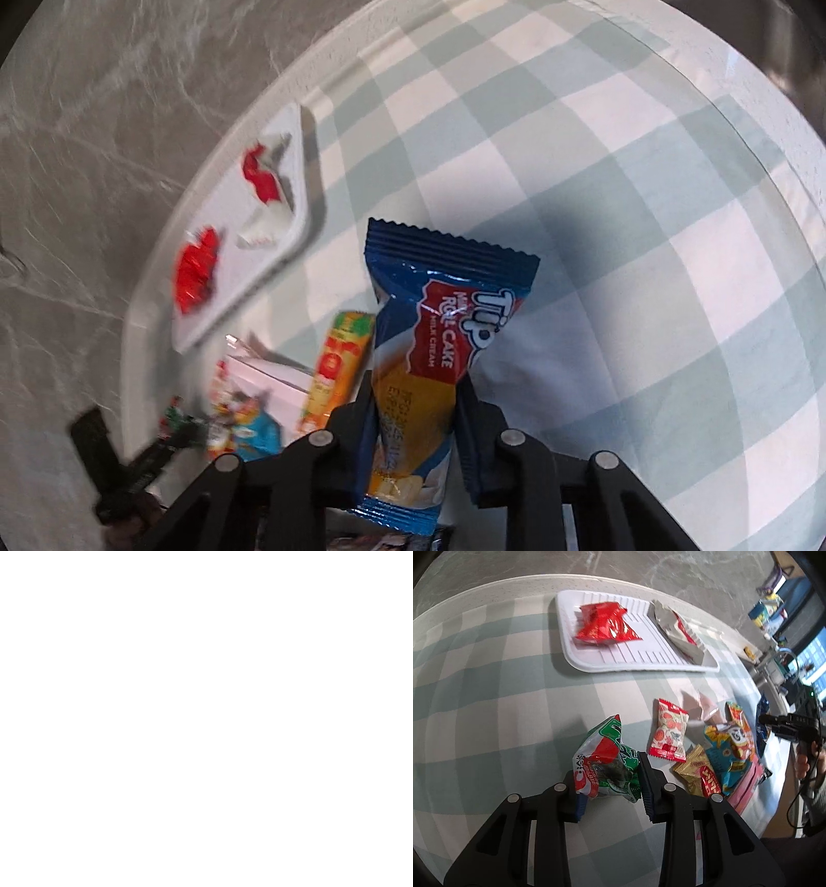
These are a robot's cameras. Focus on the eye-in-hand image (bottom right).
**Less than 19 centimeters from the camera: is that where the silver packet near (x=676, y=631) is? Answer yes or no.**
No.

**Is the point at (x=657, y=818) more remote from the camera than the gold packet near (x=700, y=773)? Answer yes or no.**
No.

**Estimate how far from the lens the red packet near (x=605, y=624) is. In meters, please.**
0.162

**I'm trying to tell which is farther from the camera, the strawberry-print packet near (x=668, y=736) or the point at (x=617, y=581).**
point at (x=617, y=581)

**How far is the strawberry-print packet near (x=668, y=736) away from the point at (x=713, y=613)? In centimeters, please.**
48.2

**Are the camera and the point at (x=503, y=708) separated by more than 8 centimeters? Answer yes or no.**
Yes.

